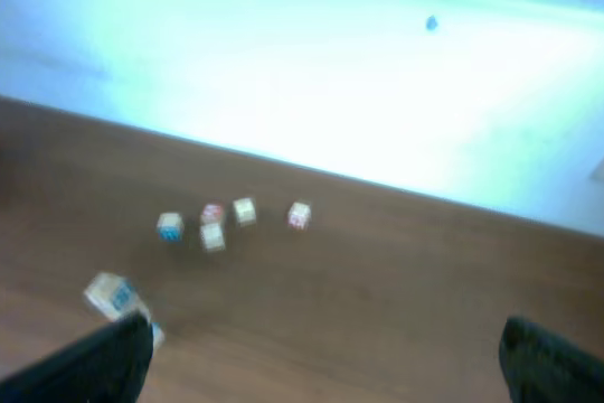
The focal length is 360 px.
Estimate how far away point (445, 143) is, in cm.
67.1
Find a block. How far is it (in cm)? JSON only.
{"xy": [169, 227], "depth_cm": 62.2}
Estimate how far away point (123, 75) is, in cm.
75.8
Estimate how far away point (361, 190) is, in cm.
76.1
